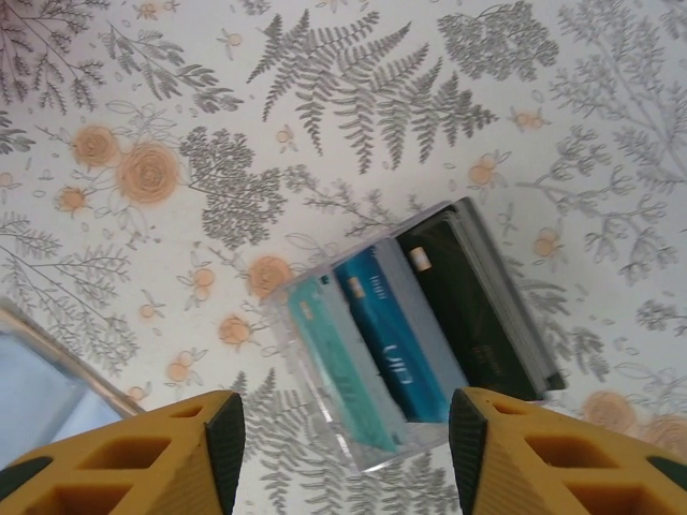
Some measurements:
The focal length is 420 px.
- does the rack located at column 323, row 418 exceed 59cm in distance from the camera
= nope
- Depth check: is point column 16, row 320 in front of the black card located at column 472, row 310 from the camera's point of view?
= nope
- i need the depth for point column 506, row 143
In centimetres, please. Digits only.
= 26.0
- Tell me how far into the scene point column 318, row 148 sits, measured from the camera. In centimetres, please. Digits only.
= 26.7
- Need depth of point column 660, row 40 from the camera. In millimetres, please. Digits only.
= 258
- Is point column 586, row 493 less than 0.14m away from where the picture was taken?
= yep
